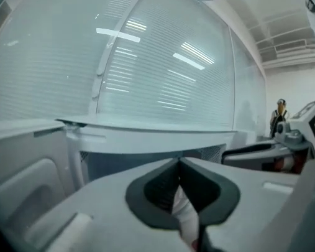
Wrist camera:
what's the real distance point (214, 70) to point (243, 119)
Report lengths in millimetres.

802 mm.

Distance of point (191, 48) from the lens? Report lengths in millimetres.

522 mm.

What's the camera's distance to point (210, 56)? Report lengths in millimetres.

600 mm.

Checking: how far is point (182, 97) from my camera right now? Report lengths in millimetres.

540 mm.

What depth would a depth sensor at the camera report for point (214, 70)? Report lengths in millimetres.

626 mm.

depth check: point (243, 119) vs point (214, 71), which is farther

Point (243, 119).

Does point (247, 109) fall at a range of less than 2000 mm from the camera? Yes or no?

Yes.

